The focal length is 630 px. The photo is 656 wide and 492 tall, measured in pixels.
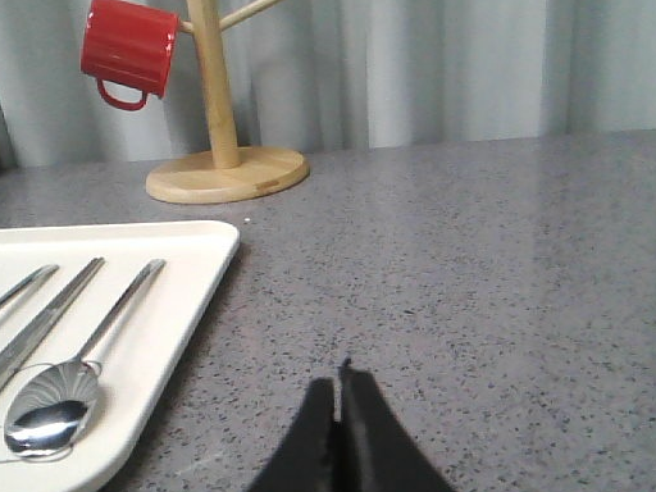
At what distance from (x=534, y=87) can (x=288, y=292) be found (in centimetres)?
39.0

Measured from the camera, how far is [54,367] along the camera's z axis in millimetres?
290

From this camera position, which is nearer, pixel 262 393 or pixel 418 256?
pixel 262 393

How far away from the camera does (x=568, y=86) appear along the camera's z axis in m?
0.634

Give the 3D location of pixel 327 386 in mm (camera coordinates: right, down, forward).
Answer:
(0, 24, 106)

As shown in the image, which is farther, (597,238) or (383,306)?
(597,238)

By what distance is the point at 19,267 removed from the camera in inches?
16.91

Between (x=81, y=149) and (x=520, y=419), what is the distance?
0.601 m

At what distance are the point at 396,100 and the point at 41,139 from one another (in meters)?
0.385

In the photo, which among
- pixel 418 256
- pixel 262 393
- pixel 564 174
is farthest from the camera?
pixel 564 174

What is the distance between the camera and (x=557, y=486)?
0.716 ft

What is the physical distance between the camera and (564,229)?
423 millimetres

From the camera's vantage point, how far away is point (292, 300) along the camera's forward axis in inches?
14.14

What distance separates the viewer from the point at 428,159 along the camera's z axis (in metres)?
0.605

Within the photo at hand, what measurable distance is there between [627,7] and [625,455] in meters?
0.507

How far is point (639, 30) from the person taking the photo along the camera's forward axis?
60.5 cm

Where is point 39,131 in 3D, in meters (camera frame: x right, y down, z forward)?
(-0.312, -0.124, 0.688)

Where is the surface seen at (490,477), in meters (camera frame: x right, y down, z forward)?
(0.057, 0.082, 0.224)

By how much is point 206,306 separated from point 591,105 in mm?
472

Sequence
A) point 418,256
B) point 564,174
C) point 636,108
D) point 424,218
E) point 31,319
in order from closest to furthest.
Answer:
point 31,319 → point 418,256 → point 424,218 → point 564,174 → point 636,108

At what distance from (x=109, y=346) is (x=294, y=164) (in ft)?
0.954

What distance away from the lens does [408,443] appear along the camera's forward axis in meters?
0.087

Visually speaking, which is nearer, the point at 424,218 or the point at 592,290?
the point at 592,290
